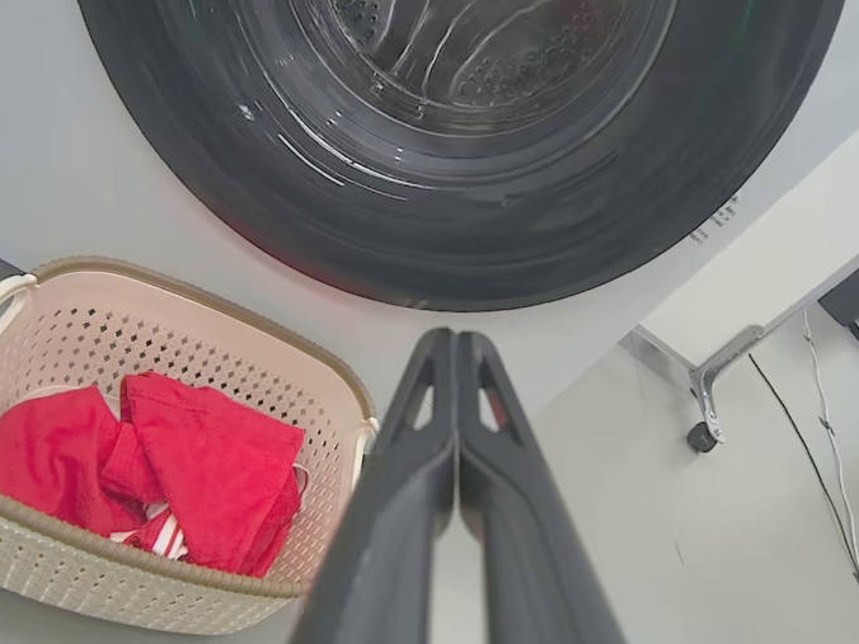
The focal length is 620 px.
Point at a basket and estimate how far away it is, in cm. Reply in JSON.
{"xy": [102, 323], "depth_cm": 45.5}
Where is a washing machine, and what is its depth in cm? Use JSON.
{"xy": [400, 62], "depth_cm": 45.7}
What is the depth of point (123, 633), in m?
0.407
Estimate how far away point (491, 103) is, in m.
0.455
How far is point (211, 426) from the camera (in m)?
0.445
